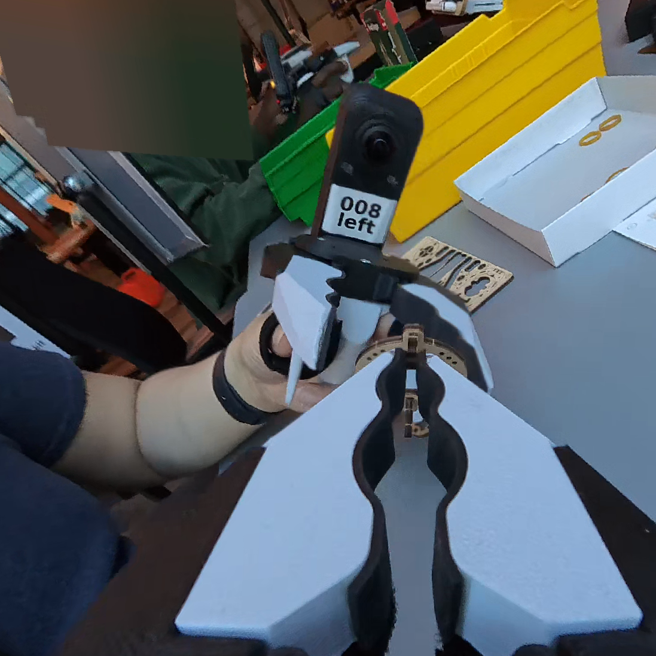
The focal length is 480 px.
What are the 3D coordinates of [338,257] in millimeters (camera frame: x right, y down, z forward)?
(8, -35, 264)

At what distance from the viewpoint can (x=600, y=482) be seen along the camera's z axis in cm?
7.6

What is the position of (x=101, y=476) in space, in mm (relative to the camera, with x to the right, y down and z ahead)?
(-179, 125, 421)

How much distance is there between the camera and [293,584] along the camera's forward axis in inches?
2.63

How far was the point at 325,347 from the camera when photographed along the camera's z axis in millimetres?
169

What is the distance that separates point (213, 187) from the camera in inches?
41.21

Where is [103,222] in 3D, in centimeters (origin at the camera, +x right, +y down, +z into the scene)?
(-31.5, -14.5, 81.4)

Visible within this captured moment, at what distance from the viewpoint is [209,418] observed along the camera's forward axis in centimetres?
38.5

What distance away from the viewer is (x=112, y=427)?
422 mm

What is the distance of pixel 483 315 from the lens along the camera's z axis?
1.167 feet

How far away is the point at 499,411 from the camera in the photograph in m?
0.10

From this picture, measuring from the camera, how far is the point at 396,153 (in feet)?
0.90
